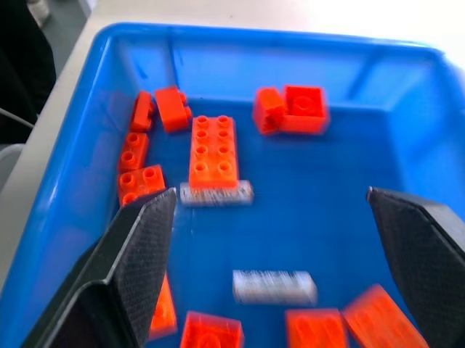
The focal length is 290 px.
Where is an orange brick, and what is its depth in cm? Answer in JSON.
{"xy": [213, 151], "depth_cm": 19.8}
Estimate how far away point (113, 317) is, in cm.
6.0
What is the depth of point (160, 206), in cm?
8.4
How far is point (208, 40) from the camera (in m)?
0.19
